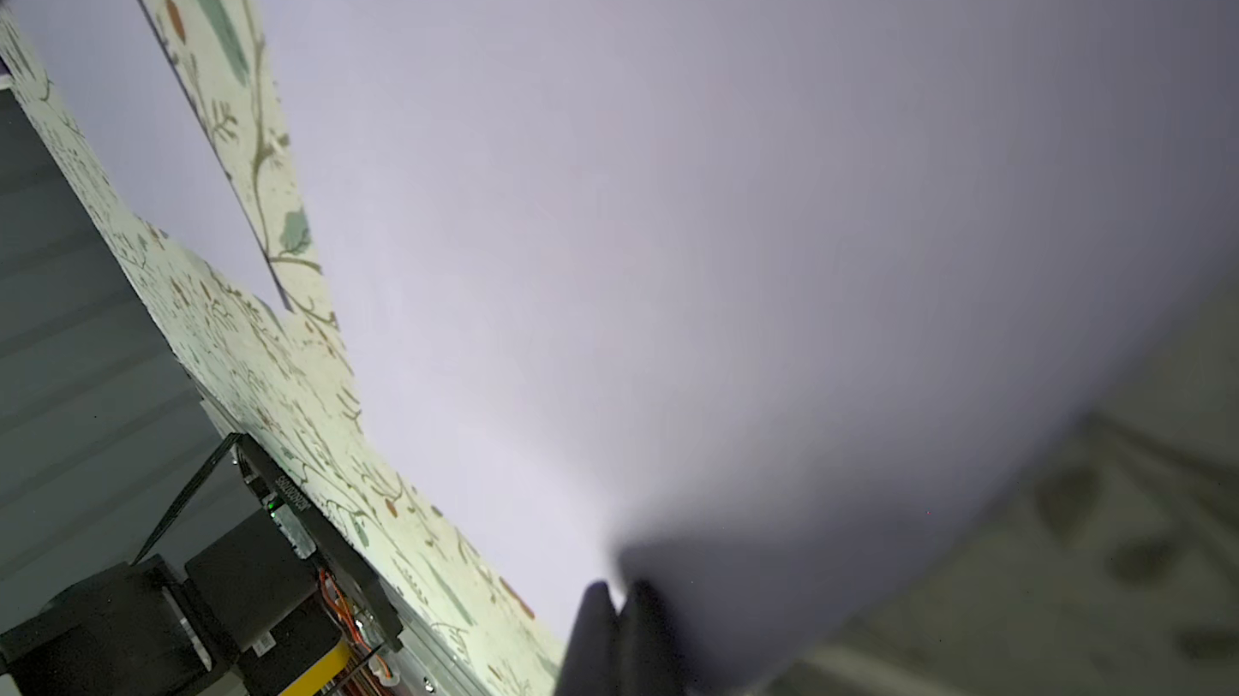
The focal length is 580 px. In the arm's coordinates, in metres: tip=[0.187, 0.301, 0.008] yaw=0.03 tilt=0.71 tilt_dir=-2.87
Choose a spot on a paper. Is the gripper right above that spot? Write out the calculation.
Paper: pixel (718, 138)
Going straight down, the gripper lands at: (644, 596)
Error right in the picture ≈ 0.007 m
Error up in the picture ≈ 0.079 m
Picture right, in the arm's axes = (cos(yaw), sin(yaw)) = (cos(0.03), sin(0.03)) = (1.000, 0.030)
Picture up, in the arm's axes = (-sin(yaw), cos(yaw)) = (-0.030, 1.000)
Move = error right × picture right + error up × picture up = 0.007 × (1.000, 0.030) + 0.079 × (-0.030, 1.000) = (0.005, 0.079) m
Goal = tip + move = (0.187, 0.301) + (0.005, 0.079) = (0.192, 0.380) m
Distance to move = √(0.005² + 0.079²) = 0.079 m
Lined up (within 0.02 m)? 0.079 ≥ 0.02, so no
